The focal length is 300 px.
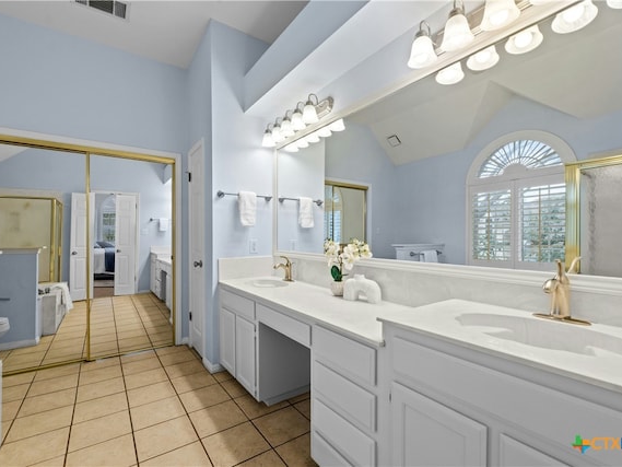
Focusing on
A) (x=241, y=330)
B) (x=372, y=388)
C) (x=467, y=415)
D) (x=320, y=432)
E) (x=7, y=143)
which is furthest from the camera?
(x=7, y=143)

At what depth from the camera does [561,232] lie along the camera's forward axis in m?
1.10

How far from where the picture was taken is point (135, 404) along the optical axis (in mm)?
2110

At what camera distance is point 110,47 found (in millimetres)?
2921

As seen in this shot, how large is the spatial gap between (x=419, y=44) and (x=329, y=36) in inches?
21.4

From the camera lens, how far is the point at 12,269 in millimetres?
2664

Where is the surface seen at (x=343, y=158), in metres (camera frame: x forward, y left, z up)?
(2.12, -0.23, 0.53)

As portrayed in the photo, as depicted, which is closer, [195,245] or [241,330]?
[241,330]

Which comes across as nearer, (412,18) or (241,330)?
(412,18)

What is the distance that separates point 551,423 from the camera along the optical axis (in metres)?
0.71

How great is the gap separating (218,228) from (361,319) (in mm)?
1647

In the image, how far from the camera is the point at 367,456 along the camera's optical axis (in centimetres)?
119

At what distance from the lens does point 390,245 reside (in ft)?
5.76

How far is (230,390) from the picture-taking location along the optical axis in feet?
7.48

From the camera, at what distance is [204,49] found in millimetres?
2758

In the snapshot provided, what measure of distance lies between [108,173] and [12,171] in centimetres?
68

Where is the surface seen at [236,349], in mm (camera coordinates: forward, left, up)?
(2261, 553, -862)

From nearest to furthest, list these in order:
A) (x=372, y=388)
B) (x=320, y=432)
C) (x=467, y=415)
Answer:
(x=467, y=415) → (x=372, y=388) → (x=320, y=432)

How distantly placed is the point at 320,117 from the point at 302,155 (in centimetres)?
41

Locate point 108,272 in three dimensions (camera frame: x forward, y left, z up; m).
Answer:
(3.11, 2.06, -0.40)

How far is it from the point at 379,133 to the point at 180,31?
2.20 meters

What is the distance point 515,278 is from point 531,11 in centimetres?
104

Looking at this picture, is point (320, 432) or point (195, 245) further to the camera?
point (195, 245)
